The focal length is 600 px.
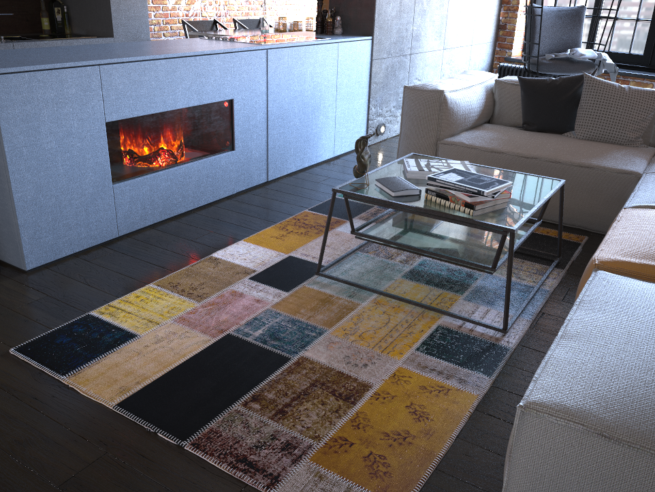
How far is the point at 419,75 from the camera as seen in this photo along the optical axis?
5.39 m

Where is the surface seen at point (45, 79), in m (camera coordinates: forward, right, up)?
(2.44, -1.14, 0.67)

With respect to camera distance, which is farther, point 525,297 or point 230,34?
point 230,34

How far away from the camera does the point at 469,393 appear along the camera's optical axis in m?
1.89

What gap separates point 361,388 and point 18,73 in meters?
1.78

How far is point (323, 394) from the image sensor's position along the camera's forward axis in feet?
6.10

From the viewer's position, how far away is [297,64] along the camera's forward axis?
3854 mm

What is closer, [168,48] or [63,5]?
[168,48]

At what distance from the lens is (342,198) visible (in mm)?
3627

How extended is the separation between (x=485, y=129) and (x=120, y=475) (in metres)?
2.99

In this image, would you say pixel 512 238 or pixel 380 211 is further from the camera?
pixel 380 211

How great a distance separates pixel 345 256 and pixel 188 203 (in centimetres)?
103

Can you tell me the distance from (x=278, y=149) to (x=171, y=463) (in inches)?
102

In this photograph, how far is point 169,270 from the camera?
2.66 m

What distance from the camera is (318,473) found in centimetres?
155

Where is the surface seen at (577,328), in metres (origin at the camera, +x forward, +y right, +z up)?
(1.60, 0.66, -0.22)

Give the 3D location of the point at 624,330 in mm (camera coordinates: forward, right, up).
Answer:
(1555, 767, -217)

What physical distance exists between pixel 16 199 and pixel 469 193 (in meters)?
1.80

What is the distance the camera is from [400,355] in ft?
6.82

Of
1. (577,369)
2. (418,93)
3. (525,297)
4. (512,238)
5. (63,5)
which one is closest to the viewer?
(577,369)

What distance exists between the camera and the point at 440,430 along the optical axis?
1.73m

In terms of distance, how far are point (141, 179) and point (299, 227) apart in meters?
0.82

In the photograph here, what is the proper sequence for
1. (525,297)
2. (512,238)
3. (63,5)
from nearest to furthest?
(512,238)
(525,297)
(63,5)
